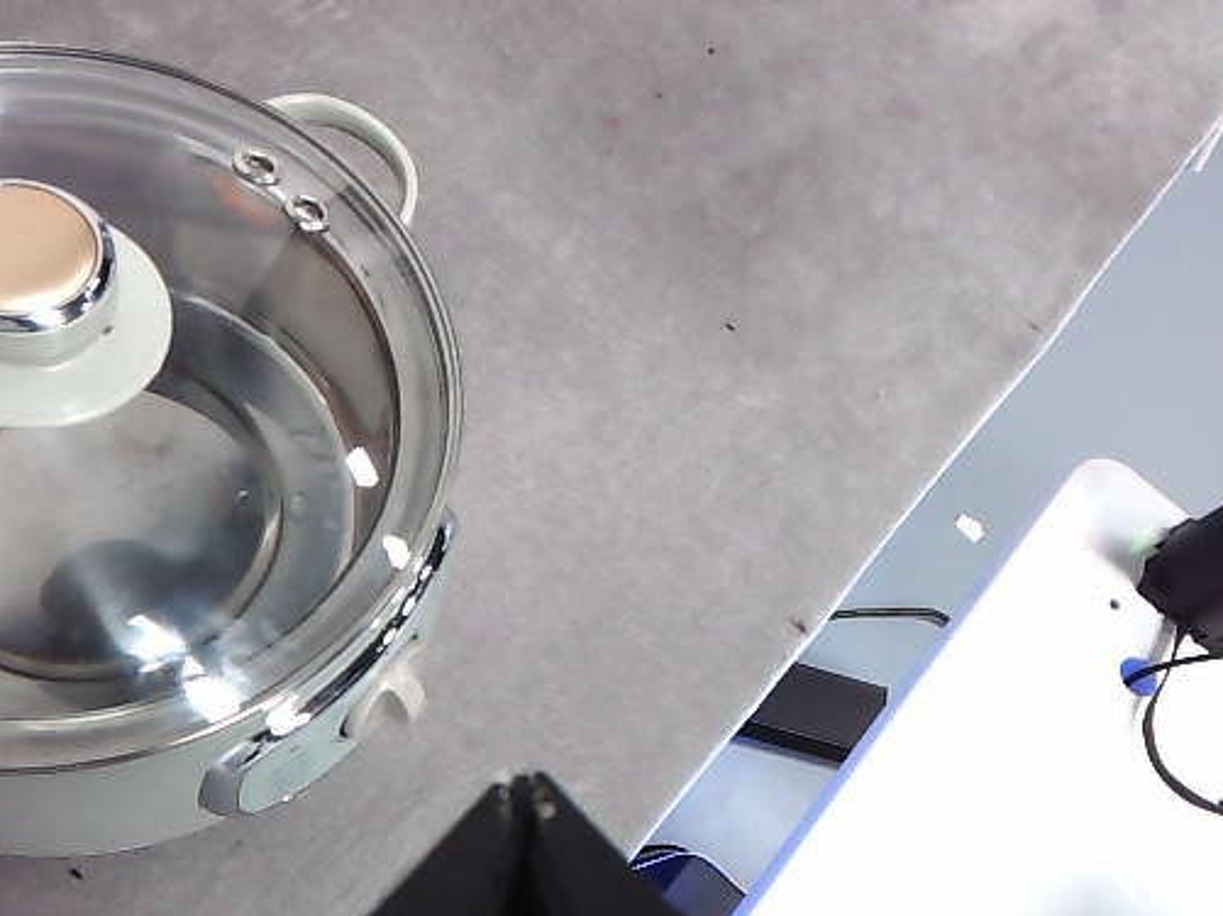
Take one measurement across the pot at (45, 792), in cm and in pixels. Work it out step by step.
Actual span ≈ 26.5 cm
Edge pixels: (93, 52), (93, 856)
Apparent span = 856 − 52 = 804 px
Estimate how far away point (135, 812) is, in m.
0.333
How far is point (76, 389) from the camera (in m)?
0.296
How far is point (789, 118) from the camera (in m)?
0.634
